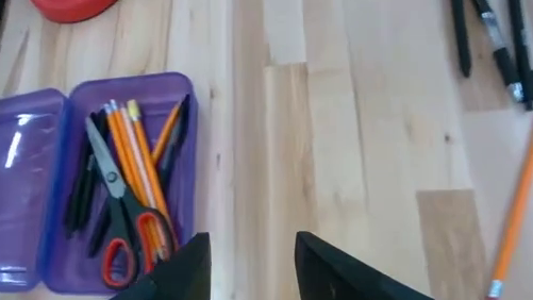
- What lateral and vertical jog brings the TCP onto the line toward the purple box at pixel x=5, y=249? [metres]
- left by 0.243 metres, down by 0.129 metres
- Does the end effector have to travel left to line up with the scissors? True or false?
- true
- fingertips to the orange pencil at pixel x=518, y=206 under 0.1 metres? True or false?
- false
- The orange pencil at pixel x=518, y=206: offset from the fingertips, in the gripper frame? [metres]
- right by 0.237 metres, down by 0.057 metres, forward by 0.169 metres
